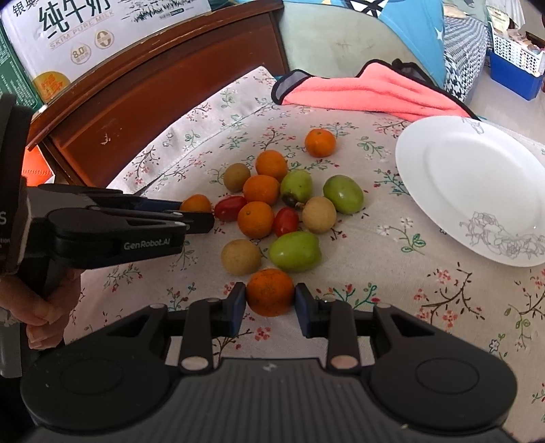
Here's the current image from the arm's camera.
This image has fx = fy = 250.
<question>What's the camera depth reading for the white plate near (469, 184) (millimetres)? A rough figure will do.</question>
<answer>181</answer>
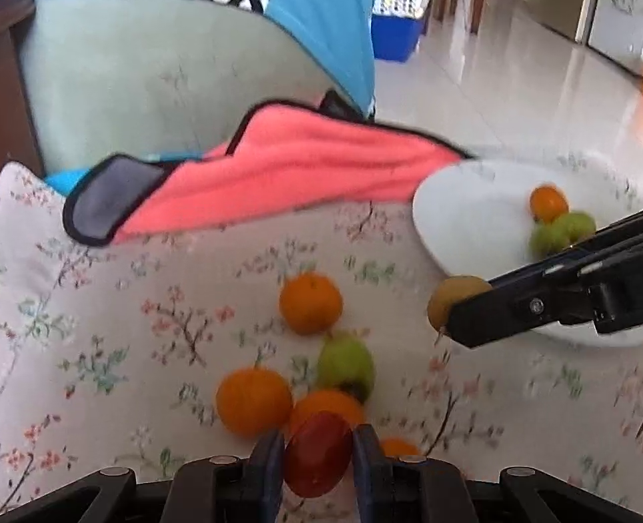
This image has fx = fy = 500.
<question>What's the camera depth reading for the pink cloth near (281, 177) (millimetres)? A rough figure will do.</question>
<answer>350</answer>
